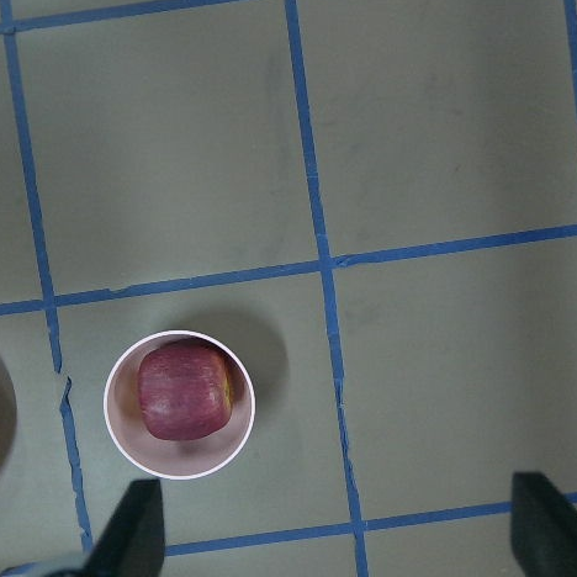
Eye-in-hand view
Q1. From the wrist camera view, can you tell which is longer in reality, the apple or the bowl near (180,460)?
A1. the bowl

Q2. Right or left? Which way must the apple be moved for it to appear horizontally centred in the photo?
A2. right

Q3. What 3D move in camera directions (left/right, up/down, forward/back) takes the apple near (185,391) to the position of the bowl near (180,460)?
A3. left: 0.9 centimetres, down: 6.4 centimetres, forward: 2.8 centimetres

